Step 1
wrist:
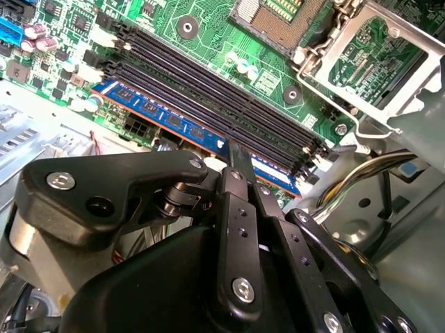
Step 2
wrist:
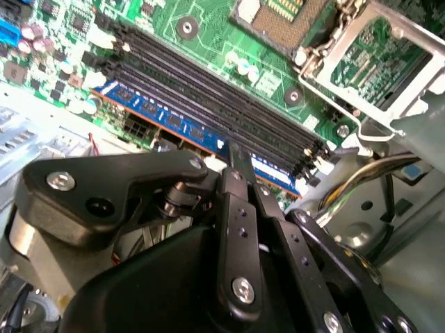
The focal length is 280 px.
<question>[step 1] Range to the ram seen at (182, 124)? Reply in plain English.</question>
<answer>The ram seen at (182, 124) sits about 6.7 inches away.</answer>
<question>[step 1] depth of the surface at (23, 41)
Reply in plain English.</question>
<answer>Looks like 5.7 inches.</answer>
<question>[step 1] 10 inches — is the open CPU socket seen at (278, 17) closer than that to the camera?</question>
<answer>Yes</answer>
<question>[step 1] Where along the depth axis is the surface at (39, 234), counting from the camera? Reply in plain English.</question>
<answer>Close to 2.5 inches.</answer>
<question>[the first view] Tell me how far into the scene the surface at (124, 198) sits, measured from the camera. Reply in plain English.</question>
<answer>3.0 inches from the camera.</answer>
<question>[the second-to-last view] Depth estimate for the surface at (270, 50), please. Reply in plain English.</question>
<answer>6.3 inches.</answer>
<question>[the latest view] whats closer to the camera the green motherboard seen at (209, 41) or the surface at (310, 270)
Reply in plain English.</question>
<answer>The surface at (310, 270).</answer>
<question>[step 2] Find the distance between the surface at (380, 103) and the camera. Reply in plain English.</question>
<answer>About 6.9 inches.</answer>
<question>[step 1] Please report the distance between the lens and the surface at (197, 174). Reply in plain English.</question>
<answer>It's 4.3 inches away.</answer>
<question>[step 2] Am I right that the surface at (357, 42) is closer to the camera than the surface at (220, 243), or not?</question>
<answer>No</answer>
